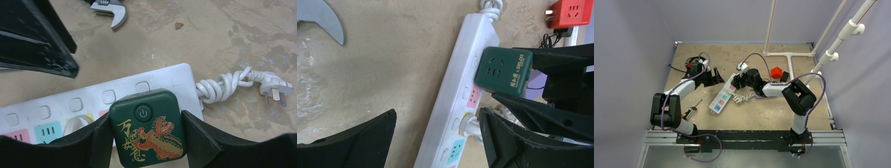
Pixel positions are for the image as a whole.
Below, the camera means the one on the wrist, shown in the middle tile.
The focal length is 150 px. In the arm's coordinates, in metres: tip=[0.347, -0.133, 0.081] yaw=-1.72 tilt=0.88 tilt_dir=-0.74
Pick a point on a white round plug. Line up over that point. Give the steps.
White round plug: at (469, 127)
Going straight down, the gripper lands at: (413, 96)
Offset right in the image: about 0.056 m
Offset up in the image: about -0.038 m
Image right, in the arm's axes = (cos(yaw), sin(yaw)) = (cos(-1.72), sin(-1.72)) = (-0.149, -0.989)
Image up, in the arm's axes = (-sin(yaw), cos(yaw)) = (0.989, -0.149)
Move = offset right * image right + offset up * image up = 0.056 * (-0.149, -0.989) + (-0.038) * (0.989, -0.149) = (-0.046, -0.050) m
Target = tip + move = (0.347, -0.133) + (-0.046, -0.050) = (0.301, -0.183) m
Distance to move = sqrt((-0.046)^2 + (-0.050)^2) = 0.068 m
Lined up before the move (within 0.02 m)? 0.068 >= 0.02, so no
